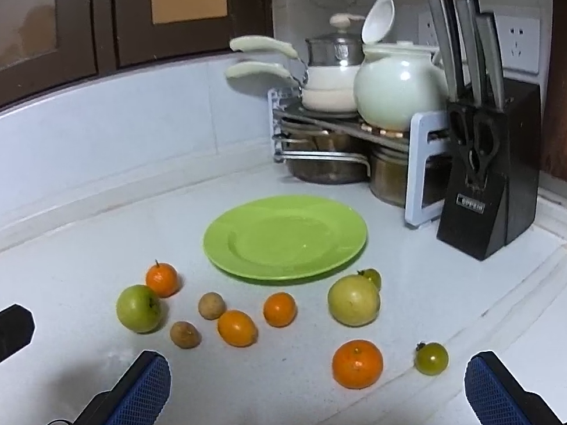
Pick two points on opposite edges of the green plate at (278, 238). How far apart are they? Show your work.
True size ≈ 21.6 cm
Edge pixels: (204, 242), (366, 234)
Size in pixels = √((366 - 204)² + (242 - 234)²) = 162 px
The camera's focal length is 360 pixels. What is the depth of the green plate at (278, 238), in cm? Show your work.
Depth = focal length · true size / size in pixels = 360 · 21.6 / 162 = 48.0 cm
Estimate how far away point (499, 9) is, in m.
0.430
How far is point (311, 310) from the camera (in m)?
0.373
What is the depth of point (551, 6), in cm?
35.5
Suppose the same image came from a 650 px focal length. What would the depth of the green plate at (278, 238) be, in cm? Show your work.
Depth = focal length · true size / size in pixels = 650 · 21.6 / 162 = 86.7 cm
